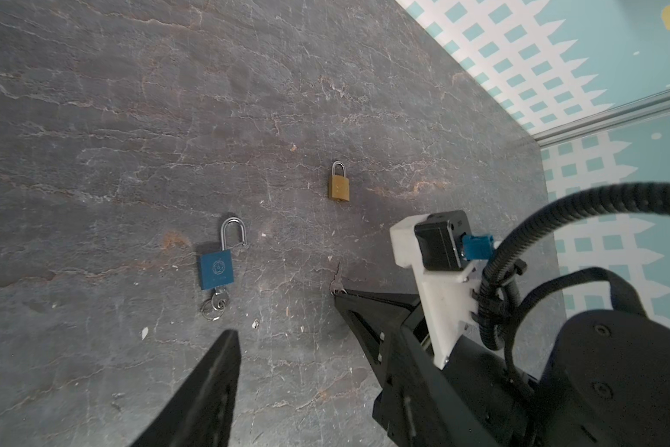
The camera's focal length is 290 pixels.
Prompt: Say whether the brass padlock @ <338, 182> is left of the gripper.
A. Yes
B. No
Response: B

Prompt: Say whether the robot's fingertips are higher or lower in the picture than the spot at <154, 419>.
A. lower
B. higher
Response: B

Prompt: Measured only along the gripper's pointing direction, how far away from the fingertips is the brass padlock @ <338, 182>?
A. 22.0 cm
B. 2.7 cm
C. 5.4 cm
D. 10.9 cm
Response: A

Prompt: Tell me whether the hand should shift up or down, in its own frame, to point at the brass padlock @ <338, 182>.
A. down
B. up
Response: A

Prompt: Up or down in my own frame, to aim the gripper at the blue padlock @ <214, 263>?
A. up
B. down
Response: B

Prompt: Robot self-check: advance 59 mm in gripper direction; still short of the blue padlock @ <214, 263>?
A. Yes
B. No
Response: A

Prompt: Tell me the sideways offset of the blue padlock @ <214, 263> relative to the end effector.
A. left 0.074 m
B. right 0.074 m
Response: A

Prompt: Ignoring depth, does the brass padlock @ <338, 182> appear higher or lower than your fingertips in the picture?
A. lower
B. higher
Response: B

